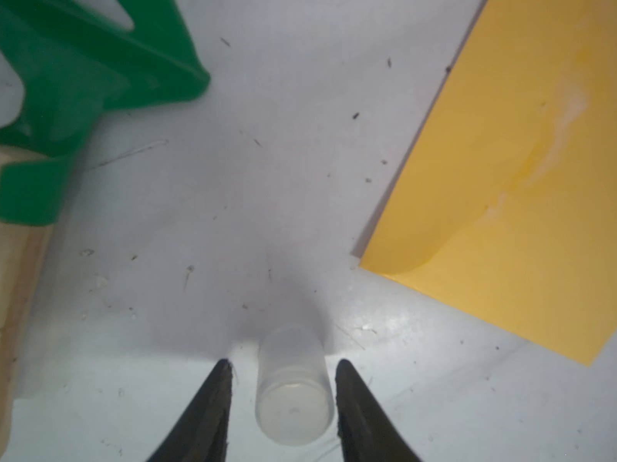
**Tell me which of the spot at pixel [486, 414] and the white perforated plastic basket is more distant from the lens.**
No white perforated plastic basket visible

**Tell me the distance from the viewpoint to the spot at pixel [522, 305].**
About 109 mm

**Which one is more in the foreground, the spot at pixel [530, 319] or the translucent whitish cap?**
The translucent whitish cap

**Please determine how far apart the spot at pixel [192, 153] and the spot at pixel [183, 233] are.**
About 26 mm

